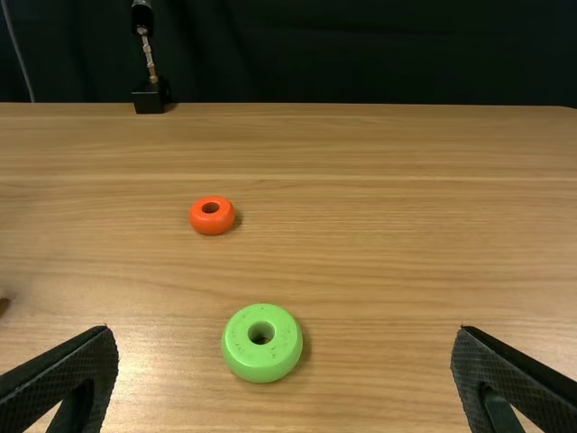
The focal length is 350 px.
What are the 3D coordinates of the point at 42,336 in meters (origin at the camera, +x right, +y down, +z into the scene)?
(-0.172, 0.085, 0.248)

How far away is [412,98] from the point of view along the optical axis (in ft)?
2.202

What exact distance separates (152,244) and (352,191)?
0.701 ft

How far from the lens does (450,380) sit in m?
0.222

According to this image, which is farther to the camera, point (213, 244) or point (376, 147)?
point (376, 147)

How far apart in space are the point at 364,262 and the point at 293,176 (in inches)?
5.94

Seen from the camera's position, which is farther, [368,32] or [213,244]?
[368,32]

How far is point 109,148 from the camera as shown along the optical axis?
18.54 inches

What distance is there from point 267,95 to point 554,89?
53.5cm

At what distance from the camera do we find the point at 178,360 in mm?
234

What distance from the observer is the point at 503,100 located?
0.656 metres

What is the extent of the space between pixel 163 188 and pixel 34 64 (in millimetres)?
522

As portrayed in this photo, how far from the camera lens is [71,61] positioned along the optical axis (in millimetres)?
666

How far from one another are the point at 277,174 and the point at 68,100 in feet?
1.843

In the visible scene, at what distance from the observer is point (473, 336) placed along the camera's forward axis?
84mm

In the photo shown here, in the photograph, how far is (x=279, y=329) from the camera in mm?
229

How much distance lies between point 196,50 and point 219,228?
48.0cm

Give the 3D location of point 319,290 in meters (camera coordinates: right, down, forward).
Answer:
(0.029, 0.057, 0.280)

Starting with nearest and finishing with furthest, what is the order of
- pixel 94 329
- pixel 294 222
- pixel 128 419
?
pixel 94 329
pixel 128 419
pixel 294 222

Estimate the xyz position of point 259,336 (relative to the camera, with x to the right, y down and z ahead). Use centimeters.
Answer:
(-1.6, 8.0, 23.6)

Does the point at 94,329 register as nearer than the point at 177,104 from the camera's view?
Yes

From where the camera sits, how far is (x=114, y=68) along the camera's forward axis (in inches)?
26.24

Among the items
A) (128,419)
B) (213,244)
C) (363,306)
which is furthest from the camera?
(213,244)
